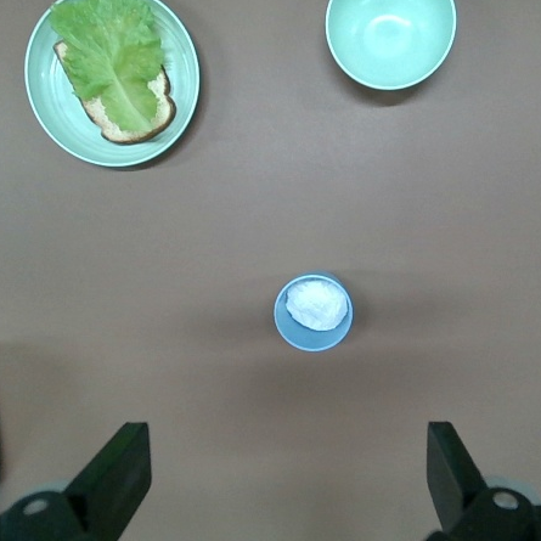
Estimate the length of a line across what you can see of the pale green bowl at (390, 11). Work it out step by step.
True size ≈ 13.5 cm
Opposite edges: (326, 23), (455, 23)
Size in the image = 455 - 326 = 129 px
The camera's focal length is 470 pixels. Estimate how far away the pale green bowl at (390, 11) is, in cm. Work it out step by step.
Distance from the camera = focal length * true size / size in the image = 470 * 13.5 / 129 = 49.2 cm
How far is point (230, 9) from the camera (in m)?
0.539
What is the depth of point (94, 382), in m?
0.597
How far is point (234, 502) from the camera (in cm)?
61.2
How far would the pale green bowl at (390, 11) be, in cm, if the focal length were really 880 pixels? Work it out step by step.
Distance from the camera = focal length * true size / size in the image = 880 * 13.5 / 129 = 92.1 cm
